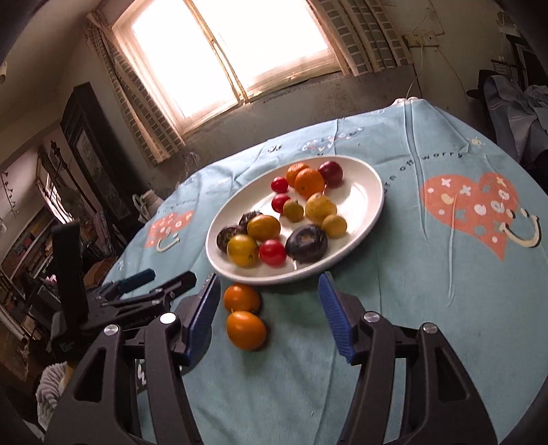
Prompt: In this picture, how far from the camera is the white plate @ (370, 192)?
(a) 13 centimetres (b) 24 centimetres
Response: b

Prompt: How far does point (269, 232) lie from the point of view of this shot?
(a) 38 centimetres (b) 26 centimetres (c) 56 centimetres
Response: b

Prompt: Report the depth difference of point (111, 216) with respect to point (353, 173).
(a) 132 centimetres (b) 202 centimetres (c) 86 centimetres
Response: a

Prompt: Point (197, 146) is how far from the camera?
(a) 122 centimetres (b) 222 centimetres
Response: a

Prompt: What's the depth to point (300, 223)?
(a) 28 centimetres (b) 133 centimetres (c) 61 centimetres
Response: a

